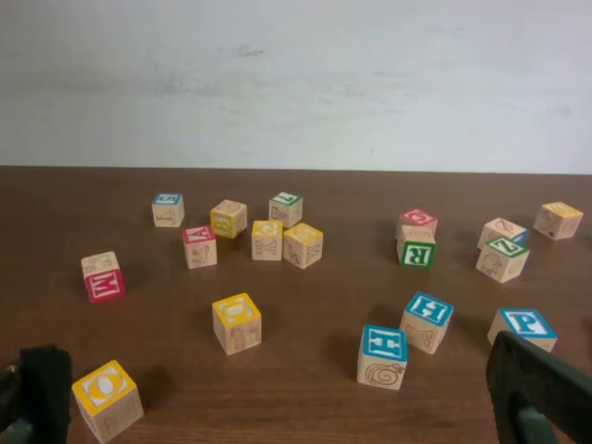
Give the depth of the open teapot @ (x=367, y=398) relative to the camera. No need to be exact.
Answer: I don't see any open teapot in this image.
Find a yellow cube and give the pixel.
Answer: (x=106, y=398)
